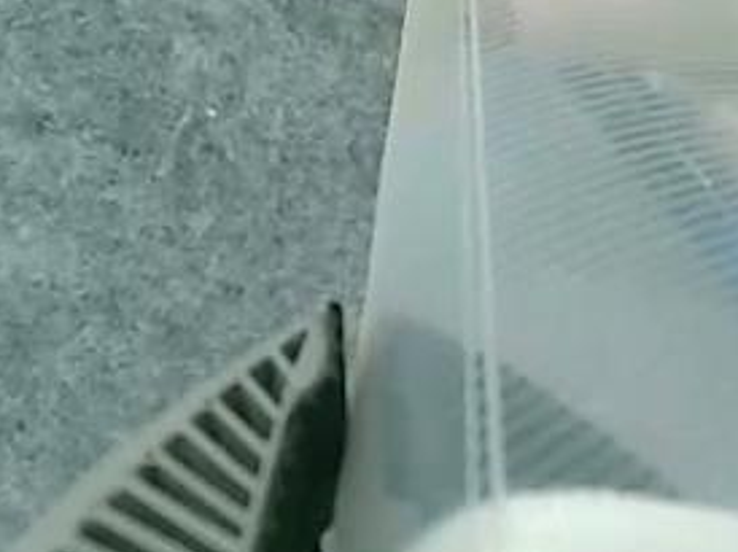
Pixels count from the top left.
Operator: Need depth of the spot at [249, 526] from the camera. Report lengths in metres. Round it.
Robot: Close to 0.10m.
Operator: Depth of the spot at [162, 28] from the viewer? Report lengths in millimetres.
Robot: It's 243mm away.
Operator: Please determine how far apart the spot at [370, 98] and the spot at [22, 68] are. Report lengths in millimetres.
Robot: roughly 67mm
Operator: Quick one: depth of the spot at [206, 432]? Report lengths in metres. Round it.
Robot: 0.11m from the camera.
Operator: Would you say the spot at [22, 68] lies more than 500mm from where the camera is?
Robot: No
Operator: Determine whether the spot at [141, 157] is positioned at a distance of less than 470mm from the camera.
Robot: Yes
